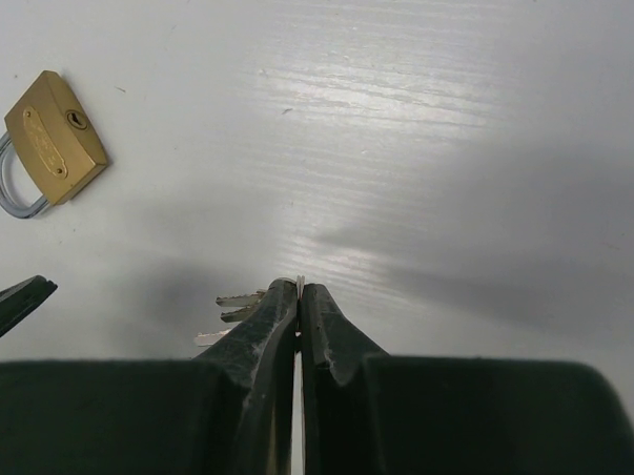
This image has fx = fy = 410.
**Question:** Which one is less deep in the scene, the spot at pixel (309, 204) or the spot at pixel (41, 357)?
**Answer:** the spot at pixel (309, 204)

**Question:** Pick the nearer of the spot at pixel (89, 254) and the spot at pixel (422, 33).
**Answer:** the spot at pixel (422, 33)

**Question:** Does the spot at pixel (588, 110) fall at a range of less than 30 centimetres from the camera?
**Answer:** yes

